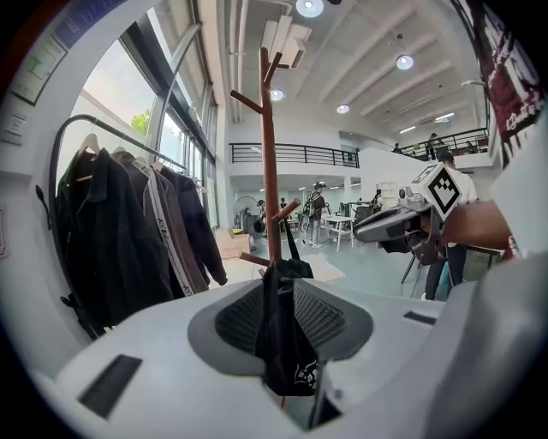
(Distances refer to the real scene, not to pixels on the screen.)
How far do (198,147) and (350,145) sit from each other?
20.842 feet

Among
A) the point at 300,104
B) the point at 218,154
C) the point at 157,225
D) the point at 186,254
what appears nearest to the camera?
the point at 157,225

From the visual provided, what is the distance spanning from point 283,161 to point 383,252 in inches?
173.70

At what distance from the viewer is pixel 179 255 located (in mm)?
405

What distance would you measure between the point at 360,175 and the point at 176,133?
6.955 metres

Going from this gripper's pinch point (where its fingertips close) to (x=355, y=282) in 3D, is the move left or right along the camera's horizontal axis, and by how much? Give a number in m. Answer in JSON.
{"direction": "right", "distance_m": 1.169}

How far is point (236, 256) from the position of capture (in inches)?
107.14

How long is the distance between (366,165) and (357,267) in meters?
5.306

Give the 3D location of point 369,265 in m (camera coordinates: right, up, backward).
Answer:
(1.729, -0.870, -1.992)

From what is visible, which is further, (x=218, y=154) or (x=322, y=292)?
(x=218, y=154)

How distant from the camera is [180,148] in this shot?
146.9 cm

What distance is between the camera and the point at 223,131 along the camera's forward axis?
3345mm

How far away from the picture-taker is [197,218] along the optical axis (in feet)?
2.125

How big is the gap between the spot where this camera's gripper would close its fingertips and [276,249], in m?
0.184

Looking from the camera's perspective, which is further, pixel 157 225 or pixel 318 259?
pixel 318 259

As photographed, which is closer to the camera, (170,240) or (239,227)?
(170,240)

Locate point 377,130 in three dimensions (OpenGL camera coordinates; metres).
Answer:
(5.159, 4.433, -4.785)

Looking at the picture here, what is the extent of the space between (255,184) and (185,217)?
4592mm

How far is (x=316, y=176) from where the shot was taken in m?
5.197

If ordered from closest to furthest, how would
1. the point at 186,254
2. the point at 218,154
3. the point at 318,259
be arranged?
the point at 186,254, the point at 318,259, the point at 218,154

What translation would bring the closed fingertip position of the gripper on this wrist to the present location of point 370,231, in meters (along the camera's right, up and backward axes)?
(0.144, 0.033, -0.069)

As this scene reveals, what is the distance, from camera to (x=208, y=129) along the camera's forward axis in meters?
2.863

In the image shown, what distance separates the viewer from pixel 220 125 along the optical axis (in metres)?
3.303

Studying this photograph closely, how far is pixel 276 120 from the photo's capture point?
4357 mm

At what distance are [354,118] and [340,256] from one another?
6.198 m

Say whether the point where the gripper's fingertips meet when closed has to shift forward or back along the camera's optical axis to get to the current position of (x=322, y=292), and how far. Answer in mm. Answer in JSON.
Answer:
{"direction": "back", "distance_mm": 41}

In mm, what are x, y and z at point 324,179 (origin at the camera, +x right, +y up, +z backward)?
(2183, 1726, -5459)
